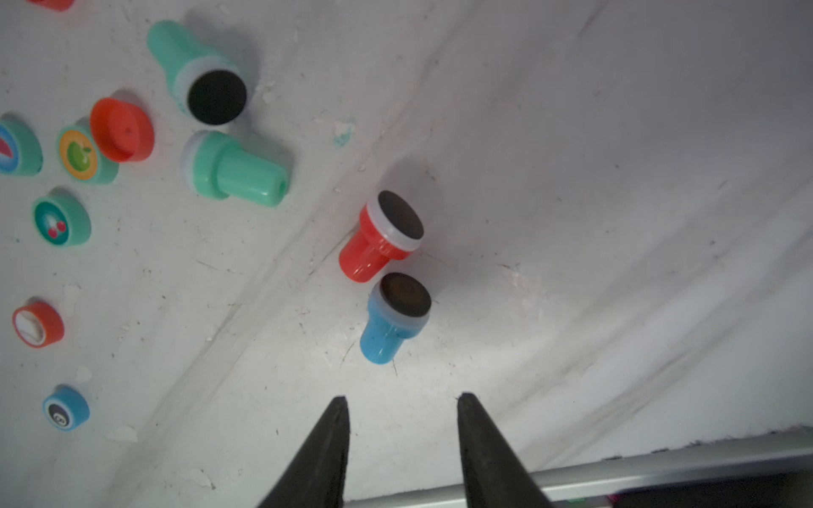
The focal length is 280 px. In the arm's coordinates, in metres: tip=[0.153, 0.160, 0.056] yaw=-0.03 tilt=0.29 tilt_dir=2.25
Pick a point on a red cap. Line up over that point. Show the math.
Red cap: at (122, 130)
Going straight down, the gripper lands at: (421, 335)
Gap right in the image: about -0.148 m
Gap up in the image: about 0.090 m
Image right, in the arm's axes = (cos(yaw), sin(yaw)) = (cos(-0.03), sin(-0.03)) = (1.000, -0.030)
Image up, in the arm's axes = (-sin(yaw), cos(yaw)) = (0.030, 1.000)
Move = gap right * image right + gap up * image up = -0.148 * (1.000, -0.030) + 0.090 * (0.030, 1.000) = (-0.145, 0.094) m
Target = tip + move = (0.153, 0.160) + (-0.145, 0.094) = (0.008, 0.254) m
Distance to move = sqrt((-0.145)^2 + 0.094^2) = 0.173 m
Lined up already (within 0.02 m)? 0.173 >= 0.02, so no
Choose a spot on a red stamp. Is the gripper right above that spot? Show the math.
Red stamp: at (382, 237)
Going straight down, the gripper lands at: (421, 335)
Gap right in the image: about -0.012 m
Gap up in the image: about 0.051 m
Image right, in the arm's axes = (cos(yaw), sin(yaw)) = (cos(-0.03), sin(-0.03)) = (1.000, -0.030)
Image up, in the arm's axes = (-sin(yaw), cos(yaw)) = (0.030, 1.000)
Move = gap right * image right + gap up * image up = -0.012 * (1.000, -0.030) + 0.051 * (0.030, 1.000) = (-0.010, 0.051) m
Target = tip + move = (0.153, 0.160) + (-0.010, 0.051) = (0.143, 0.211) m
Distance to move = sqrt((-0.010)^2 + 0.051^2) = 0.052 m
Lined up (within 0.02 m)? 0.052 >= 0.02, so no
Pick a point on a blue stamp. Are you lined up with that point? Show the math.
Blue stamp: at (394, 317)
Going straight down, the gripper lands at: (421, 335)
Gap right in the image: about -0.008 m
Gap up in the image: about 0.021 m
Image right, in the arm's axes = (cos(yaw), sin(yaw)) = (cos(-0.03), sin(-0.03)) = (1.000, -0.030)
Image up, in the arm's axes = (-sin(yaw), cos(yaw)) = (0.030, 1.000)
Move = gap right * image right + gap up * image up = -0.008 * (1.000, -0.030) + 0.021 * (0.030, 1.000) = (-0.007, 0.021) m
Target = tip + move = (0.153, 0.160) + (-0.007, 0.021) = (0.146, 0.181) m
Distance to move = sqrt((-0.007)^2 + 0.021^2) = 0.022 m
Lined up (within 0.02 m)? 0.022 >= 0.02, so no
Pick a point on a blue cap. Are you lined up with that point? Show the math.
Blue cap: at (66, 407)
Going straight down, the gripper lands at: (421, 335)
Gap right in the image: about -0.231 m
Gap up in the image: about -0.070 m
Image right, in the arm's axes = (cos(yaw), sin(yaw)) = (cos(-0.03), sin(-0.03)) = (1.000, -0.030)
Image up, in the arm's axes = (-sin(yaw), cos(yaw)) = (0.030, 1.000)
Move = gap right * image right + gap up * image up = -0.231 * (1.000, -0.030) + (-0.070) * (0.030, 1.000) = (-0.233, -0.063) m
Target = tip + move = (0.153, 0.160) + (-0.233, -0.063) = (-0.080, 0.097) m
Distance to move = sqrt((-0.233)^2 + (-0.063)^2) = 0.241 m
Lined up (within 0.02 m)? 0.241 >= 0.02, so no
